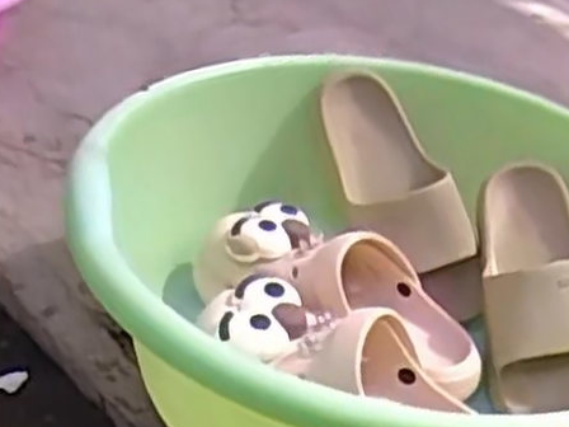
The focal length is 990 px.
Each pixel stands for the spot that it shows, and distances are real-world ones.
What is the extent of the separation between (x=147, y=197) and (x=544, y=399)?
35.2cm

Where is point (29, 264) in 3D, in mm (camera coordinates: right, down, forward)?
(-227, 46, 900)

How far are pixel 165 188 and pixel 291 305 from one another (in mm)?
166

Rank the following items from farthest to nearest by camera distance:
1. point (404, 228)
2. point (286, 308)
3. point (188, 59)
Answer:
point (188, 59) → point (404, 228) → point (286, 308)

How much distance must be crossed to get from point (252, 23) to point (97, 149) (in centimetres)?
82.7

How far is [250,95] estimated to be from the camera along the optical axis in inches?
34.50

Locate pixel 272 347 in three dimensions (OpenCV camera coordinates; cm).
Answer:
(-0.8, 9.3, 68.9)

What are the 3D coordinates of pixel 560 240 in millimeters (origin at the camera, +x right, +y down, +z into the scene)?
(236, 23, 838)

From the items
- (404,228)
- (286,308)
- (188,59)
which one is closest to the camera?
(286,308)

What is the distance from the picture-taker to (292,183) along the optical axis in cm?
84.5

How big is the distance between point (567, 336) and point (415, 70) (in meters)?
0.411

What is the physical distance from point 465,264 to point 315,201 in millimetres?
140

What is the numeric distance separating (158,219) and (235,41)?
2.365ft

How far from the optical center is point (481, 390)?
736 millimetres

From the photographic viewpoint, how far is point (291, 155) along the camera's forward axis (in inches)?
32.66

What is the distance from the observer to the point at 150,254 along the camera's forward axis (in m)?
0.865

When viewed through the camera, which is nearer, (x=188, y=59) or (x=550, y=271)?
(x=550, y=271)

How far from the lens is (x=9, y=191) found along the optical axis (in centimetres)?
106.1

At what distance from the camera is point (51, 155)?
115.1 cm

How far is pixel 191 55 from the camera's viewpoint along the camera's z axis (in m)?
1.485

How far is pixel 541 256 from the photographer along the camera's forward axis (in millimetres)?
833

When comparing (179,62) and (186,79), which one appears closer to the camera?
(186,79)

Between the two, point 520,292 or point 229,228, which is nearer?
point 520,292
